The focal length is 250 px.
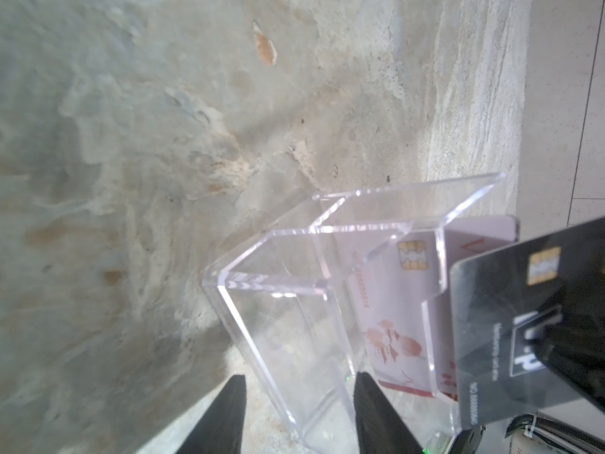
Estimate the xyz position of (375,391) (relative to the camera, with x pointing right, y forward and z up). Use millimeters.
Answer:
(23, 79, -49)

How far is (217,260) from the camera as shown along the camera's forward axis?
9.0cm

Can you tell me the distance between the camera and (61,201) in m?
0.063

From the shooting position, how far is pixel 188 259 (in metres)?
0.084

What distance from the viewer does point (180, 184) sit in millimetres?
81

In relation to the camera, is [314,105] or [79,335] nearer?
[79,335]

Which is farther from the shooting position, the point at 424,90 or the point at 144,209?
the point at 424,90

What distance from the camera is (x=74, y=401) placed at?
0.068 metres

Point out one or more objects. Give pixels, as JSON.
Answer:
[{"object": "stacked cards", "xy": [399, 314]}, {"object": "black card", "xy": [517, 334]}]

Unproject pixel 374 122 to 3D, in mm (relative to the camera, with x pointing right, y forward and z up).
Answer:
(38, 139, 52)

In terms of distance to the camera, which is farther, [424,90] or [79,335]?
[424,90]

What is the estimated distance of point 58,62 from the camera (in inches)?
2.41

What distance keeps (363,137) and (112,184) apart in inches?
4.38

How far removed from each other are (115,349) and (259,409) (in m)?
0.066

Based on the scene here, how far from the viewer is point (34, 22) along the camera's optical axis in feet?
0.191

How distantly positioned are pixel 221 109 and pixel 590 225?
0.472ft

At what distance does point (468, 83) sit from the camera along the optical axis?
0.210 metres

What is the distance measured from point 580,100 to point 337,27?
17.96 inches
